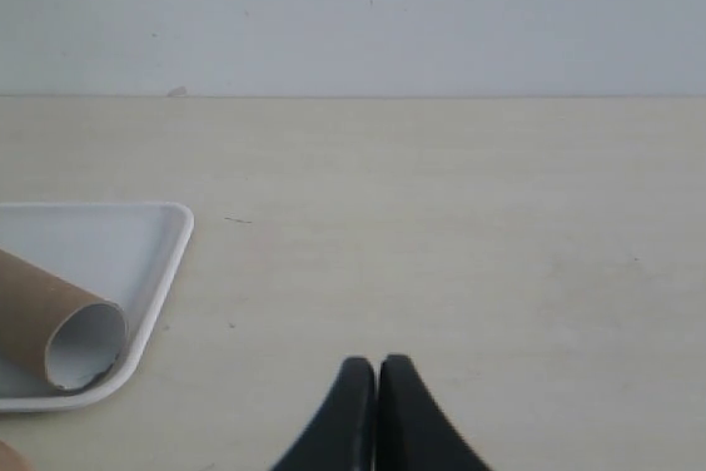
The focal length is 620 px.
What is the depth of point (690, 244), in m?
0.44
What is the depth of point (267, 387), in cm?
34.0
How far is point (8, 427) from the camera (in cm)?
32.1
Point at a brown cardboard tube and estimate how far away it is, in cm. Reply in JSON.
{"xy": [46, 325], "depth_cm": 31.9}
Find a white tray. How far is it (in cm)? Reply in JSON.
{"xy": [118, 249], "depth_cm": 44.2}
